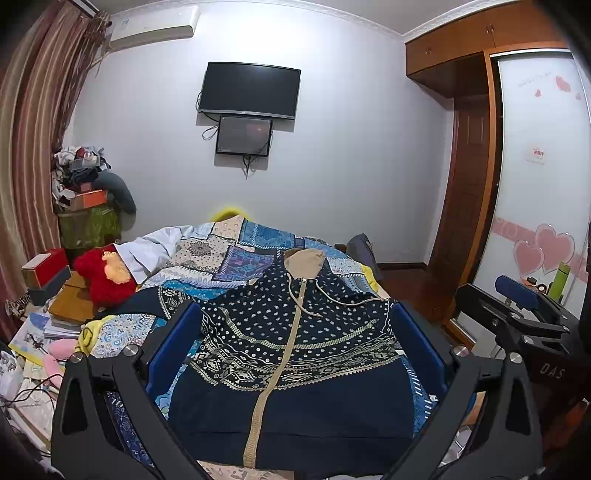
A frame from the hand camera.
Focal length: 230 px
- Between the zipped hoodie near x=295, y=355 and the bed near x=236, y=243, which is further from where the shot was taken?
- the bed
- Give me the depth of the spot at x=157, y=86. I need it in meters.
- 1.28 m
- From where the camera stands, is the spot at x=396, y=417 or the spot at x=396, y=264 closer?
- the spot at x=396, y=417
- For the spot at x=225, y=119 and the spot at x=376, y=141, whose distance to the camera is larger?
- the spot at x=376, y=141
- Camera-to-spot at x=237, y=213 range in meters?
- 1.78 m
